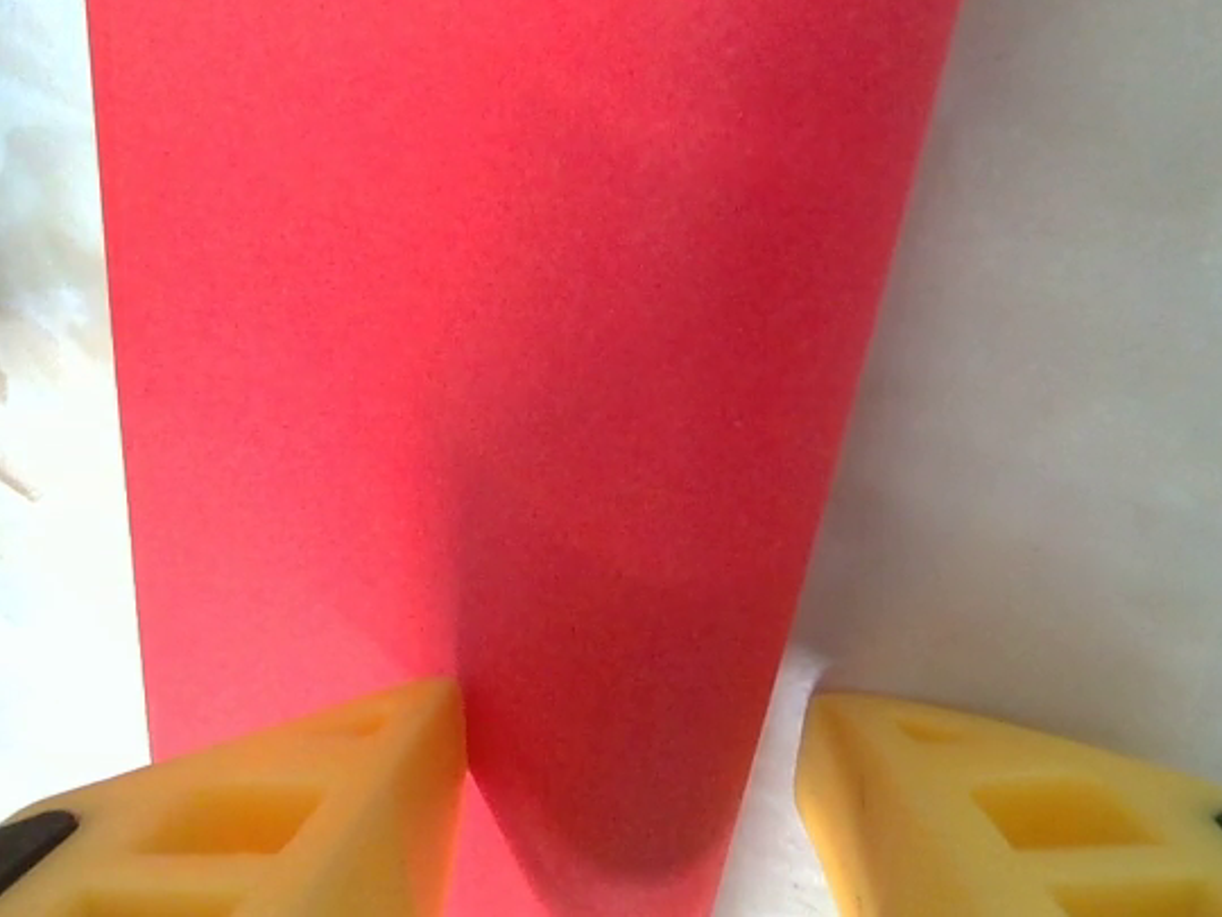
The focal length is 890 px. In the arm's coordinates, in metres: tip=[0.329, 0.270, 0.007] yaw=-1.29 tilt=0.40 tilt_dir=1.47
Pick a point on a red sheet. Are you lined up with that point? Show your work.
Red sheet: pixel (510, 141)
Where the gripper would land: (649, 719)
Gap right in the picture ≈ -0.009 m
Gap up in the picture ≈ 0.059 m
Picture right, in the arm's axes = (cos(yaw), sin(yaw)) = (cos(-1.29), sin(-1.29)) = (0.277, -0.961)
Picture up, in the arm's axes = (-sin(yaw), cos(yaw)) = (0.961, 0.277)
Move = gap right * picture right + gap up * picture up = -0.009 * (0.277, -0.961) + 0.059 * (0.961, 0.277) = (0.054, 0.025) m
Goal = tip + move = (0.329, 0.270) + (0.054, 0.025) = (0.383, 0.295) m
Length of the move = sqrt(0.054^2 + 0.025^2) = 0.060 m
Lined up (within 0.02 m)? 0.060 >= 0.02, so no
